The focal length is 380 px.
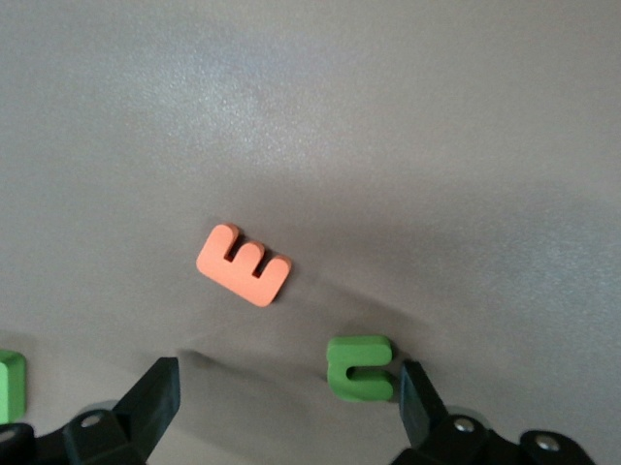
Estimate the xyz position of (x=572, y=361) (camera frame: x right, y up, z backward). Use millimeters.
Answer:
(98, -47, -141)

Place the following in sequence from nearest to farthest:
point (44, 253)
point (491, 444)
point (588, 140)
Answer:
point (491, 444)
point (588, 140)
point (44, 253)

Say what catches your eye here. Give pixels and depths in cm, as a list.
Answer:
- green letter (359, 348): 13.9 cm

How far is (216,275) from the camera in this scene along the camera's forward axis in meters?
0.138

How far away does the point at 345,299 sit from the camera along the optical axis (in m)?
0.144

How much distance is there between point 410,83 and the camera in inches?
5.08

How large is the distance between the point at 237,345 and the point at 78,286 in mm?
69

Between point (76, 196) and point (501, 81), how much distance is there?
0.530ft

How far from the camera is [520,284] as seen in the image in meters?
0.137

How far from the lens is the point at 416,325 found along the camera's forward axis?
14.3cm

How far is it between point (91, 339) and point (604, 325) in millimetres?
201

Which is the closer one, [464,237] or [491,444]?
[491,444]

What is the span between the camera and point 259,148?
0.137 metres

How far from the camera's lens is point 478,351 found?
143mm

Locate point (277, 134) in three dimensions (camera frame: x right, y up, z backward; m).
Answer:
(-0.013, 0.037, -0.135)

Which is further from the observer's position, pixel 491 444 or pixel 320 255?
pixel 320 255

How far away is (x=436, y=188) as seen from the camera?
0.440 feet

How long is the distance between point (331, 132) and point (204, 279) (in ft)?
0.243
